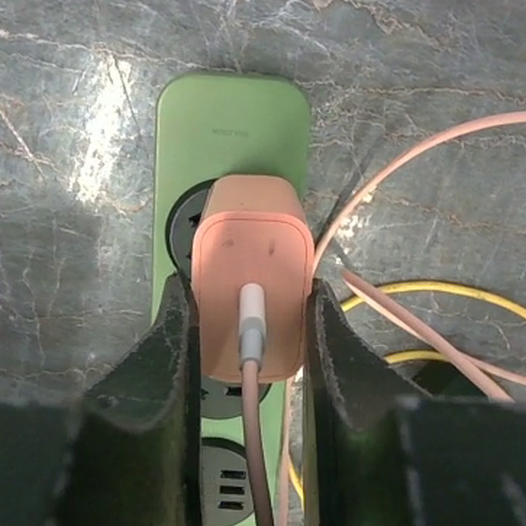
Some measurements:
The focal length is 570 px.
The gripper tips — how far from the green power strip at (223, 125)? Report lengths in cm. ~5.0 cm
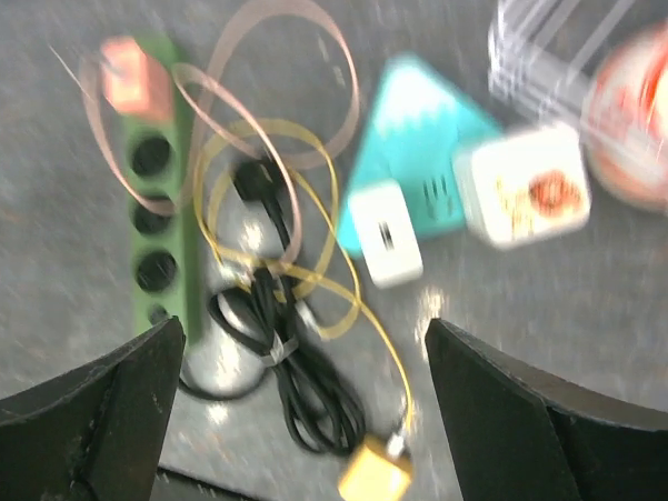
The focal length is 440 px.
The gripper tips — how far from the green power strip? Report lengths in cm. ~21.9 cm
